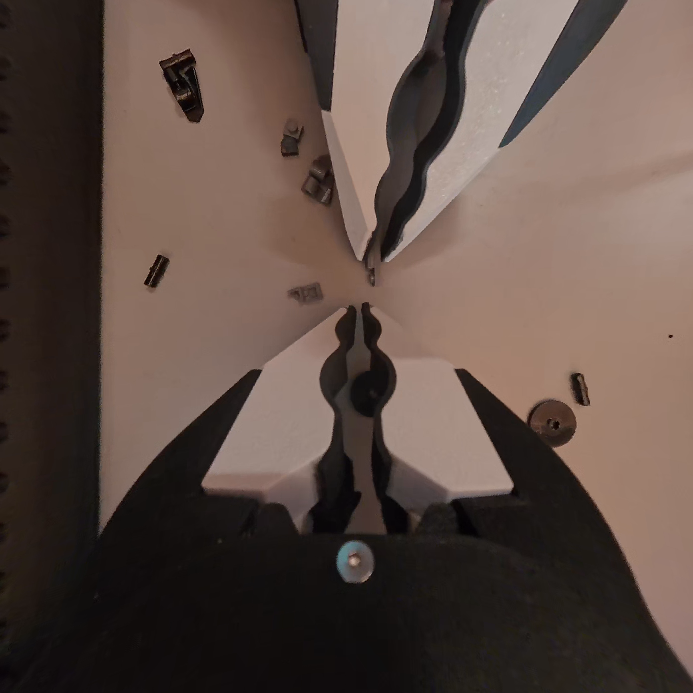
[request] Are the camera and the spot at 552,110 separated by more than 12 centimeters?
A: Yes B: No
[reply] A
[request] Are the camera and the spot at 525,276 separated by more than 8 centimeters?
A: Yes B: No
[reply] A
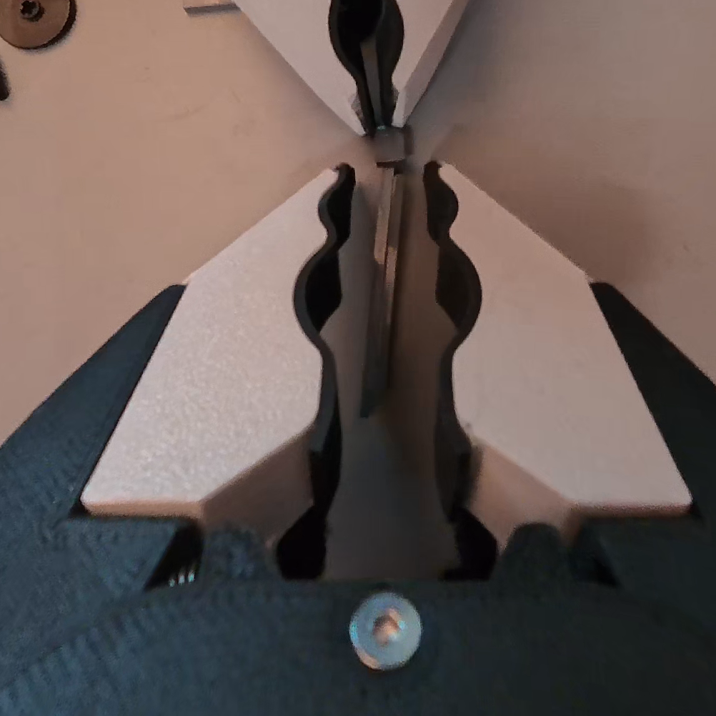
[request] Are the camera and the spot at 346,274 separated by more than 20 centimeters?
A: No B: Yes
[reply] A
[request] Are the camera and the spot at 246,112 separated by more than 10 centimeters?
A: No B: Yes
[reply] B
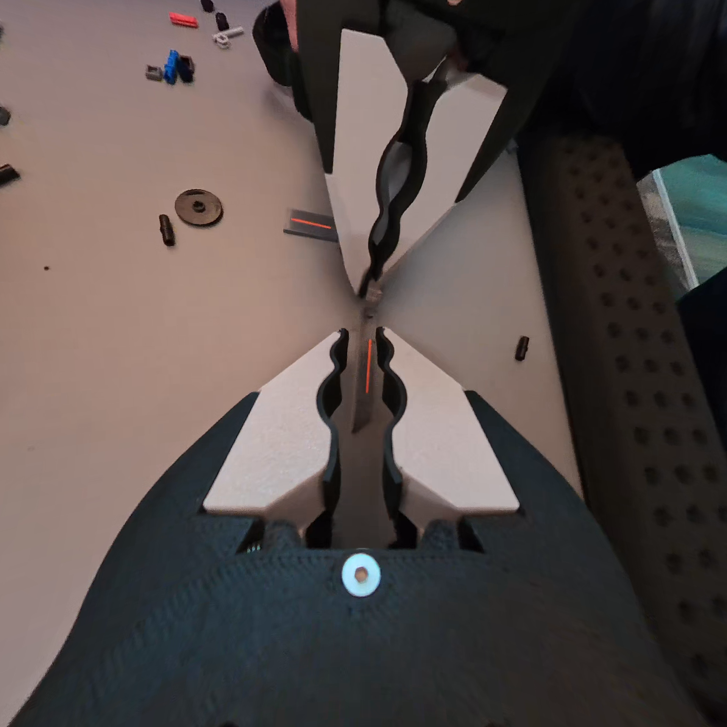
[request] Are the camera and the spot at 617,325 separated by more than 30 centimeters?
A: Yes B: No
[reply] B
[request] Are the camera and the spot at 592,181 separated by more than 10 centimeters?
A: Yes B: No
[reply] A
